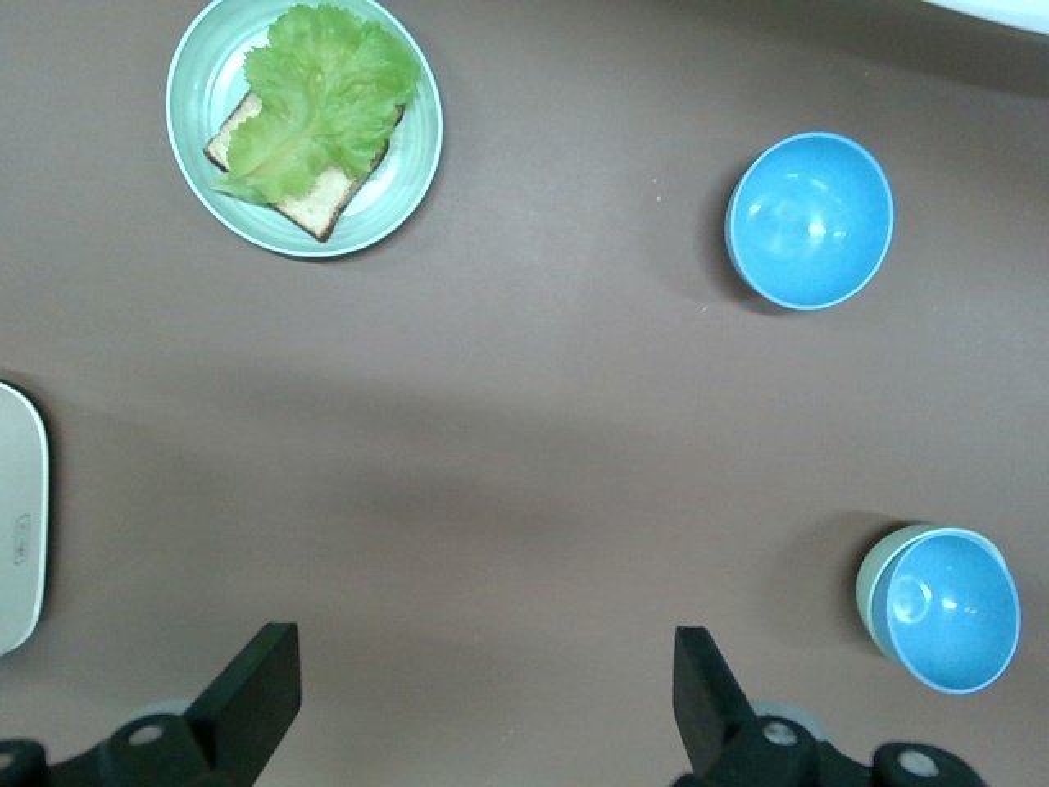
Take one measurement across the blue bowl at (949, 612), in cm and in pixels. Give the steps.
Real size ≈ 13.2 cm
Edge pixels: (905, 666), (999, 552)
Apparent size = √((999 - 905)² + (666 - 552)²) = 148 px
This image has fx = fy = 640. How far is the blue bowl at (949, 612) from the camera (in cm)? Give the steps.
Depth = focal length × real size / apparent size = 640 × 13.2 / 148 = 57.1 cm
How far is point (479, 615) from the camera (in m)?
0.570
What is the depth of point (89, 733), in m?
0.558
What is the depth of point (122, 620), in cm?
54.2
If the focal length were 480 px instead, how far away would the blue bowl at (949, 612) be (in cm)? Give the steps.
Depth = focal length × real size / apparent size = 480 × 13.2 / 148 = 42.8 cm
